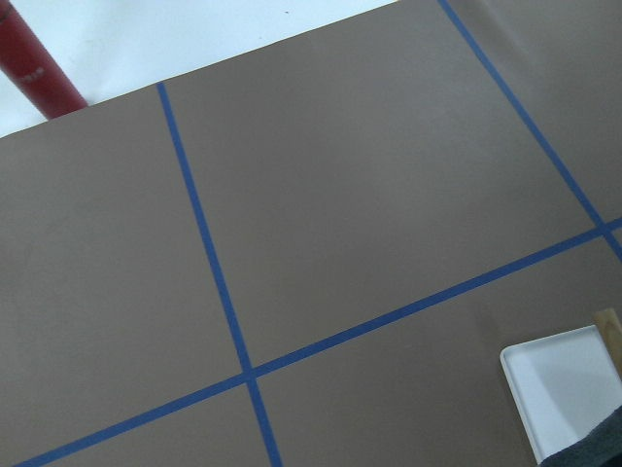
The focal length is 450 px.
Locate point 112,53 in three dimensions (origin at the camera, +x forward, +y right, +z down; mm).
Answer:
(767, -339, -309)

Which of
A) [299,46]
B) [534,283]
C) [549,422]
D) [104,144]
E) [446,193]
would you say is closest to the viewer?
[549,422]

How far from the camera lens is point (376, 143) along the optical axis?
1.764 feet

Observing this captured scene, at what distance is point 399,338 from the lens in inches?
17.67

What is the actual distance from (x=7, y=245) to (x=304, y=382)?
370 millimetres

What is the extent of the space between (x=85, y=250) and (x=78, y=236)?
20mm

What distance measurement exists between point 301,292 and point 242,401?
121mm

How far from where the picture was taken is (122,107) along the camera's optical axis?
580 millimetres

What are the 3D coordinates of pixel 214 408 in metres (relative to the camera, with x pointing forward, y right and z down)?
(0.433, -0.093, 0.164)

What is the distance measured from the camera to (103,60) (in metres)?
0.76

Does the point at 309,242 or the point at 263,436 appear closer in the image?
the point at 263,436

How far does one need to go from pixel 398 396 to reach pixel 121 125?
0.45 meters

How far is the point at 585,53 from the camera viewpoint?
1.876 ft

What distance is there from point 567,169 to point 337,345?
0.33 m

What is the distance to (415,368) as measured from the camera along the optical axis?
17.21 inches

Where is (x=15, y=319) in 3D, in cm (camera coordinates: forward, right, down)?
(47.7, -31.4, 8.8)

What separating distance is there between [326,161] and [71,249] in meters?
0.30

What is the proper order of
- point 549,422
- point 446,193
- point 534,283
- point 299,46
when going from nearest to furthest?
point 549,422 → point 534,283 → point 446,193 → point 299,46

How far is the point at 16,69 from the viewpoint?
573 mm

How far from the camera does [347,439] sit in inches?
16.39

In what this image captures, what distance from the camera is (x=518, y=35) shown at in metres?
0.59

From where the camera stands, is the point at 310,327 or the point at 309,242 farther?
the point at 309,242

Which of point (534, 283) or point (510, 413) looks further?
point (534, 283)
